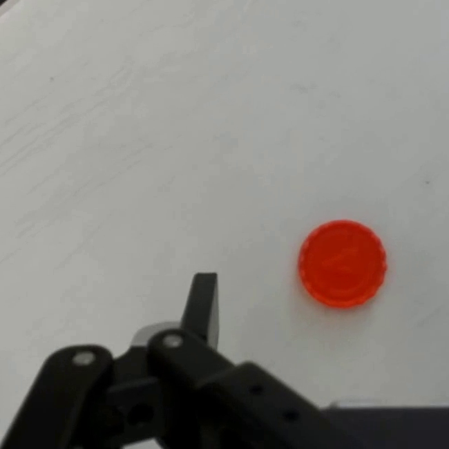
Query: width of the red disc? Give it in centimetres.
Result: 3.2 cm
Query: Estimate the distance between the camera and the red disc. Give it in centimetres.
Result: 18.4 cm
